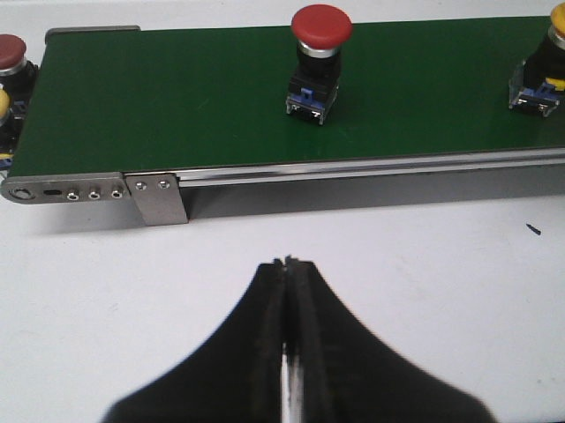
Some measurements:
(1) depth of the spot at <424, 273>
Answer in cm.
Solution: 33.8
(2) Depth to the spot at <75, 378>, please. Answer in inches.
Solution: 11.3
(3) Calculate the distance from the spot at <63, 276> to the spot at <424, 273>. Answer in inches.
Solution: 10.8
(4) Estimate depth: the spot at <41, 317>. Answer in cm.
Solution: 30.8
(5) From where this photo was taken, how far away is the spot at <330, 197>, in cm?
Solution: 37.3
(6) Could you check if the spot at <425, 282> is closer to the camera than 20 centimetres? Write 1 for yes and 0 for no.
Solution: 0
